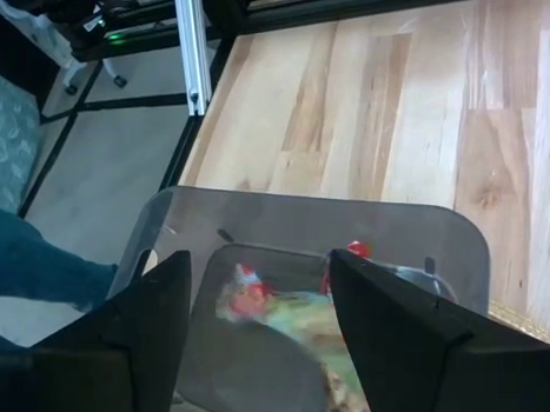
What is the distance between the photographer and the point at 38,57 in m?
2.082

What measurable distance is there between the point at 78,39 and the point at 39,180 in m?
1.686

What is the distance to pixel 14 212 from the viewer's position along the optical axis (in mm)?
1844

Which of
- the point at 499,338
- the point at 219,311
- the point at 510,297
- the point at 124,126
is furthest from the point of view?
the point at 124,126

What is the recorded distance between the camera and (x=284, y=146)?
337mm

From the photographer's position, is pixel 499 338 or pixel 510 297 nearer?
pixel 499 338

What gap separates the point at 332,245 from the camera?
0.817ft

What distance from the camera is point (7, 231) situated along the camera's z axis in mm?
601

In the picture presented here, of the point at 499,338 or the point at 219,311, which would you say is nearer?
the point at 499,338

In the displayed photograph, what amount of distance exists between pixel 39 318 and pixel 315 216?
157.1 cm

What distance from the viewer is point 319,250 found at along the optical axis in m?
0.263

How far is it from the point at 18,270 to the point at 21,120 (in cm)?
167.6

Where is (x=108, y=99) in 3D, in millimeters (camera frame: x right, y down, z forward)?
(-895, -575, 1976)

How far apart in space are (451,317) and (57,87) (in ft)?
8.637

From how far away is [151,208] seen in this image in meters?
0.253

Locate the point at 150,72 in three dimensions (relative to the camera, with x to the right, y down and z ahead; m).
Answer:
(-0.654, -0.700, 1.943)

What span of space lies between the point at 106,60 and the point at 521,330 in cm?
225.3

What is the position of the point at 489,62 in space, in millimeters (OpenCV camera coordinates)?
(158, -106, 302)

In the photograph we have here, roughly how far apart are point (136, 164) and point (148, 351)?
1.706 m

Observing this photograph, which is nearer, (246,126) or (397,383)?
(397,383)

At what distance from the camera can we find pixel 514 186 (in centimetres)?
25.7

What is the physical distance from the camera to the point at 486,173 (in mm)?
266

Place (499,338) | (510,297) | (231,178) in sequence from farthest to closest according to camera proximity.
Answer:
1. (231,178)
2. (510,297)
3. (499,338)
